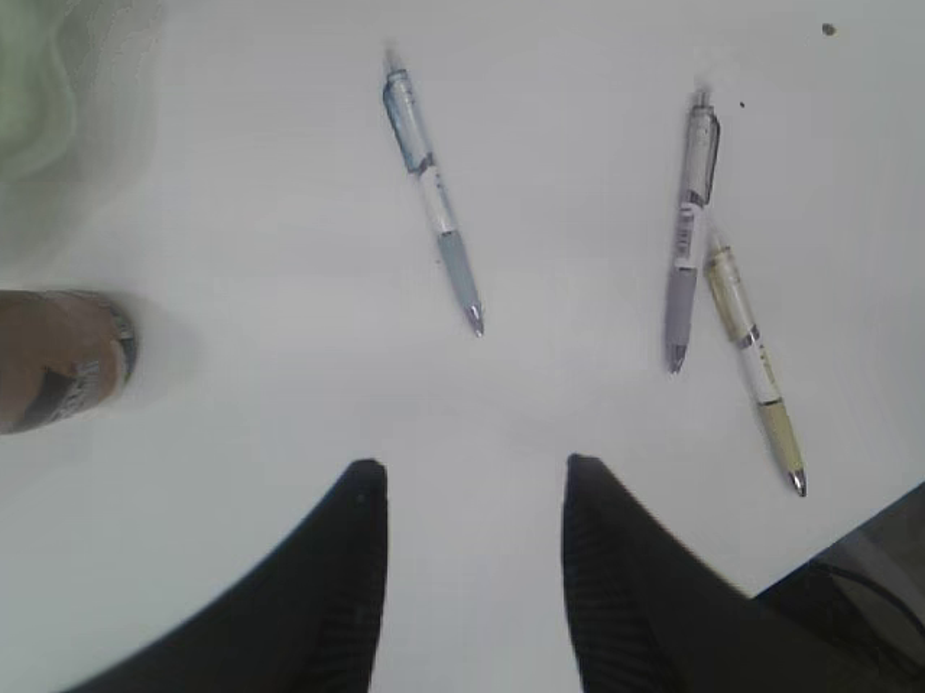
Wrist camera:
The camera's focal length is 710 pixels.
Query: When adding a border on one side to centre the bottle at (68, 347), which side gets the border, left or right?
Result: left
Query: Which half of the picture (right or left) would you mask so that the bottle at (68, 347) disappears?
Result: left
